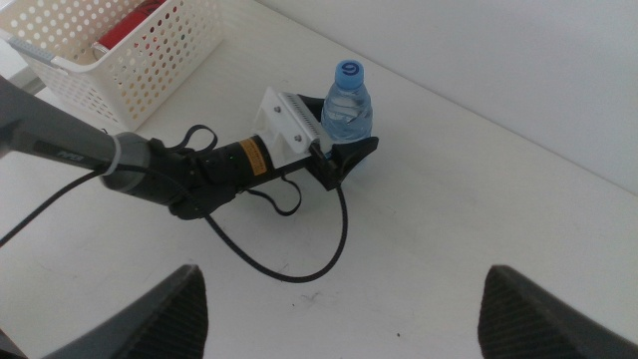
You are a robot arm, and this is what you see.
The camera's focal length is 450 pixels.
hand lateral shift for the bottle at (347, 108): Right: 2.5 cm.
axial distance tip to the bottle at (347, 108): 42.0 cm.
